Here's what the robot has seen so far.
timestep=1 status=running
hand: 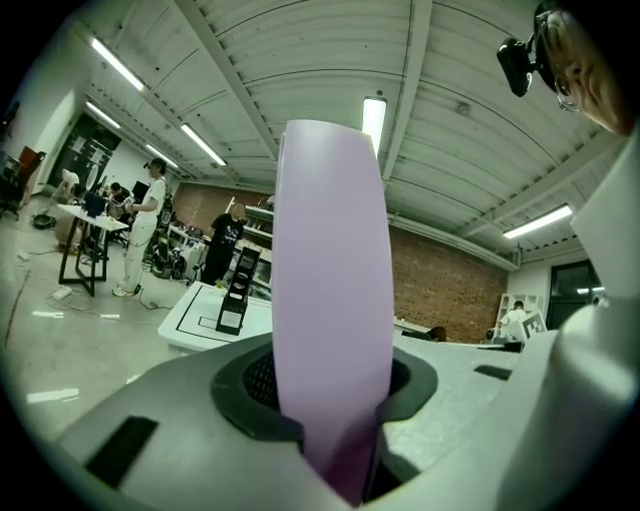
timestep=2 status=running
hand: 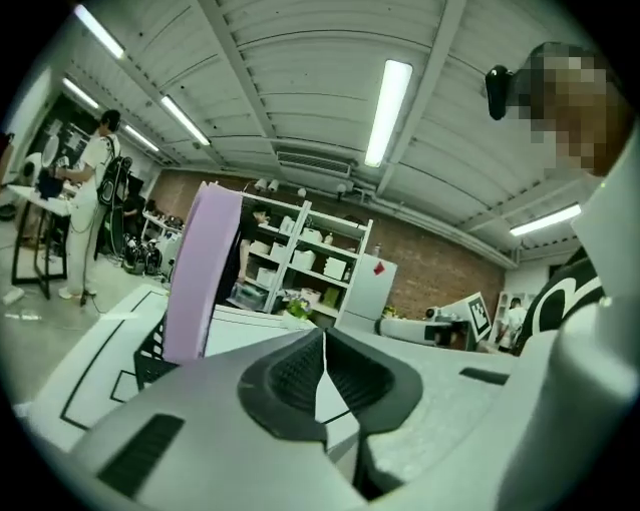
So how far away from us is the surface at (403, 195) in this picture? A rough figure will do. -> Approximately 2.7 m
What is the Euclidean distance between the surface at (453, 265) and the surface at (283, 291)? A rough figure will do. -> Approximately 3.5 m
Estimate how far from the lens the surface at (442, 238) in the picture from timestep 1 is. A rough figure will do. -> Approximately 2.7 m
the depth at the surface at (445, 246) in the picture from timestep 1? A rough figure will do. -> Approximately 2.9 m
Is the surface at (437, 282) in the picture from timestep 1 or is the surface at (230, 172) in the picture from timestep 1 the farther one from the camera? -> The surface at (230, 172) in the picture from timestep 1
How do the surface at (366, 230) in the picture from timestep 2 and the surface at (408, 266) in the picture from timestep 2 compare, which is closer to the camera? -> The surface at (366, 230) in the picture from timestep 2
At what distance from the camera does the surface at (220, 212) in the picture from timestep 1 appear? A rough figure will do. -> Approximately 4.1 m
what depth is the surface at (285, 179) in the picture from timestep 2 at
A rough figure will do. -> Approximately 3.2 m
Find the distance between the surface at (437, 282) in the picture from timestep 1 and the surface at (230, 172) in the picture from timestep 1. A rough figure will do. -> Approximately 6.1 m
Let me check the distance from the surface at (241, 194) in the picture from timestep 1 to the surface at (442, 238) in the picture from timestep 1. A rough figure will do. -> Approximately 5.4 m
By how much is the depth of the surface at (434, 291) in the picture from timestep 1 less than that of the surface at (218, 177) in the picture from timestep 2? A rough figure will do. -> 0.7 m
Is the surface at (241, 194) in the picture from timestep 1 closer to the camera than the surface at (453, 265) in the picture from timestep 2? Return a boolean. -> False
